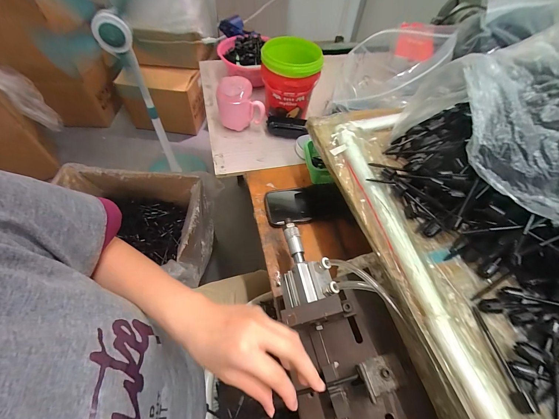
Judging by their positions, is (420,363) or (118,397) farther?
(420,363)

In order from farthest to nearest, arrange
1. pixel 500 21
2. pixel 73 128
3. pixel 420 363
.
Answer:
pixel 73 128, pixel 500 21, pixel 420 363

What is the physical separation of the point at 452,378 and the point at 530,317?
0.371 ft

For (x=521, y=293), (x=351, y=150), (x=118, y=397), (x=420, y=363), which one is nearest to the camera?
(x=118, y=397)

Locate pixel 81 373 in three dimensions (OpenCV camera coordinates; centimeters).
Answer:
(-14.5, 12.1, 18.4)

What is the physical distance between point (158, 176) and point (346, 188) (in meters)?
0.73

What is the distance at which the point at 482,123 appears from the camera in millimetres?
257

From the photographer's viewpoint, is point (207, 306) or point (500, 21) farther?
point (500, 21)

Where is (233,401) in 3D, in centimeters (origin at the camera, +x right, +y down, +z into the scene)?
(-8.2, 34.1, 44.4)

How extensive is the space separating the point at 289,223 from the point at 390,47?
2.958ft

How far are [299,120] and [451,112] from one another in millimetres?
322

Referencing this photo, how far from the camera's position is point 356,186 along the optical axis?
13.62 inches

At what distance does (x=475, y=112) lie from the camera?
0.847 feet

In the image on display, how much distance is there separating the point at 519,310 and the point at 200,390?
452 millimetres

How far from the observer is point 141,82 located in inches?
39.75

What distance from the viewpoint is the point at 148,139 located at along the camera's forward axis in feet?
5.29

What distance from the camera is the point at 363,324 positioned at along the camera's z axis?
13.04 inches

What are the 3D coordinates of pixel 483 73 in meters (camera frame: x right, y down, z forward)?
(0.222, -0.148, 0.272)

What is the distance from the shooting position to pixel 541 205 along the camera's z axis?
0.753 ft

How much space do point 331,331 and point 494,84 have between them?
1.147 feet

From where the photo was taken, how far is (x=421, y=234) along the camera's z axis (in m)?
0.32

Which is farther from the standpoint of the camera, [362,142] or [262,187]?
[262,187]

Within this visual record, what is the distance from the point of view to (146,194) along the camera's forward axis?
0.94 m
